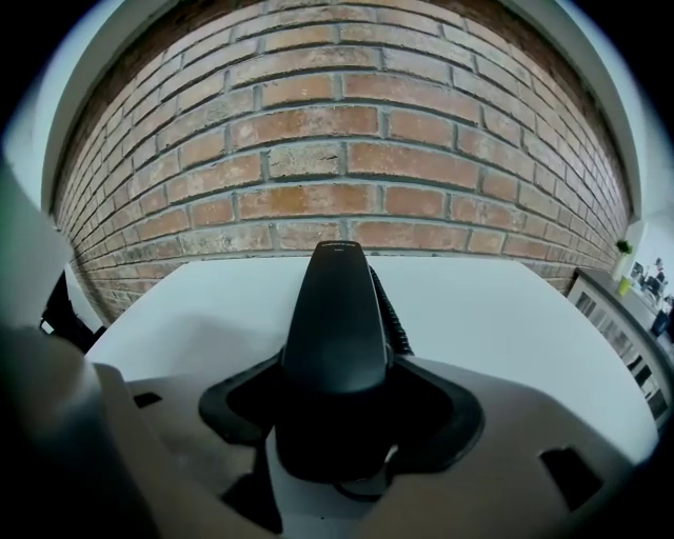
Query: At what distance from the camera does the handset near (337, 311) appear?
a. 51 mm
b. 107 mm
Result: b
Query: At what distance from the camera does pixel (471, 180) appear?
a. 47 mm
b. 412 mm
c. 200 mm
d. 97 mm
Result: c
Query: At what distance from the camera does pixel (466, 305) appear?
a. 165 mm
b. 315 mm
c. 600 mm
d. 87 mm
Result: a
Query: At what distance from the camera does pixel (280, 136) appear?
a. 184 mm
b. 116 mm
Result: a
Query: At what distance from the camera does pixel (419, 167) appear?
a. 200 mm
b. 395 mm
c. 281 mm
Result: a
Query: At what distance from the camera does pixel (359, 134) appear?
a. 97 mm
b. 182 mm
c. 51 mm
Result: b
